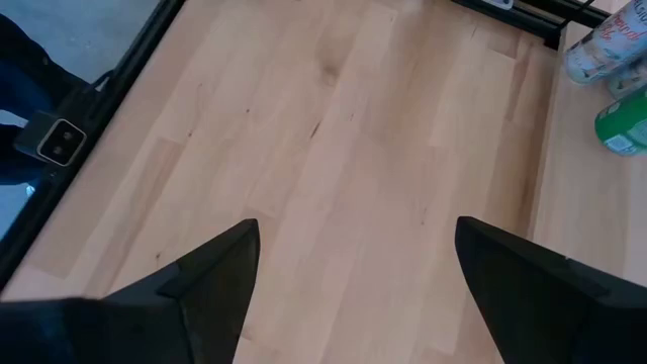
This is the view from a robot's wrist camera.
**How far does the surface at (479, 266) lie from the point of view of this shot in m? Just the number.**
0.090

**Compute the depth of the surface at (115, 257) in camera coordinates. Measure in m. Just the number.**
0.350

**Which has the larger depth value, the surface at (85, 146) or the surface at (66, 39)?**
surface at (66, 39)

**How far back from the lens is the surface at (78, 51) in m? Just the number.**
1.264

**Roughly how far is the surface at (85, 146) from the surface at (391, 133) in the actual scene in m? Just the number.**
0.368

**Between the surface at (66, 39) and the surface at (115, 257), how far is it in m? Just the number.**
1.371

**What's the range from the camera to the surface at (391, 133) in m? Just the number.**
0.434

